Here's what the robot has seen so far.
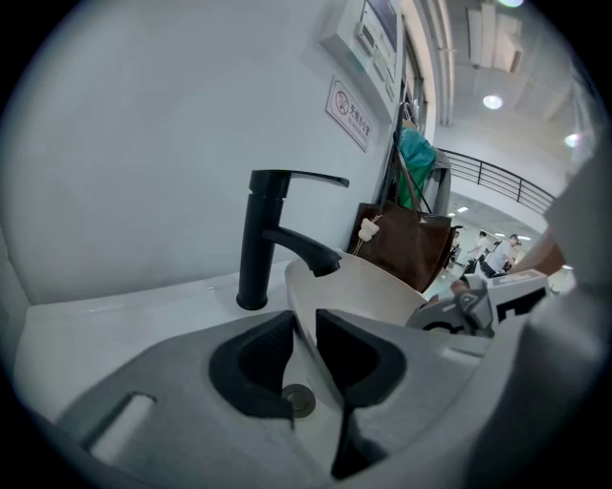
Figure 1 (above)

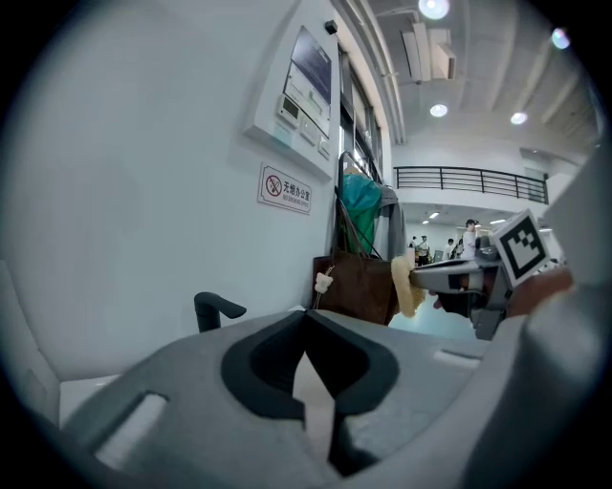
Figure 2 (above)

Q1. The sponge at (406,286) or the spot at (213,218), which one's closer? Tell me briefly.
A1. Should be the sponge at (406,286).

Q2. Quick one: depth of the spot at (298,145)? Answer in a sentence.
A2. It's about 41.8cm away.

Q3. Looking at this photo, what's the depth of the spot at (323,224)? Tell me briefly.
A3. About 67.2cm.

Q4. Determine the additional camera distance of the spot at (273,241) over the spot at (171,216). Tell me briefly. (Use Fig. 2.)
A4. Something like 22.5cm.

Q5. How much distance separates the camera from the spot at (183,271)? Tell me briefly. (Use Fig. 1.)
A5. 18.8cm, roughly.

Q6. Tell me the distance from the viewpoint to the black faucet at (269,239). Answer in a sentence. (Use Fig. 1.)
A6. It's 14.4cm away.

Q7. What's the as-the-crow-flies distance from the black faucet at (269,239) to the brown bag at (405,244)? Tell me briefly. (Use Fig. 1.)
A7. Looks like 46.0cm.

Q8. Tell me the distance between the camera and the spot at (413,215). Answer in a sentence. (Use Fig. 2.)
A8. It's roughly 518.1cm from the lens.

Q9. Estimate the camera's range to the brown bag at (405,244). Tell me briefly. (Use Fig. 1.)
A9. 42.1cm from the camera.

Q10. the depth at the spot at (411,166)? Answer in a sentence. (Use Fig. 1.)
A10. The depth is 55.3cm.

